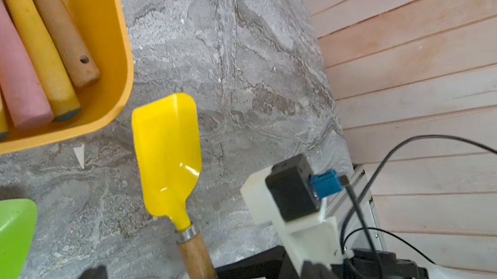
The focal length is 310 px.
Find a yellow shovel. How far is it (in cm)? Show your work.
Position in the image: (164, 121)
Edges: (161, 99), (184, 264)
Size in pixels = sqrt((184 - 161)**2 + (264 - 99)**2) = 167 px
Real size ~ 12.6 cm
Depth = focal length * real size / size in pixels = 310 * 12.6 / 167 = 23.4 cm
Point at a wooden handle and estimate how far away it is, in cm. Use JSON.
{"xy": [80, 64], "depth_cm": 24.5}
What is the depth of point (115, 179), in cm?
28.2
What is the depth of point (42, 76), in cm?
22.8
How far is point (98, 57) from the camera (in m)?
0.255
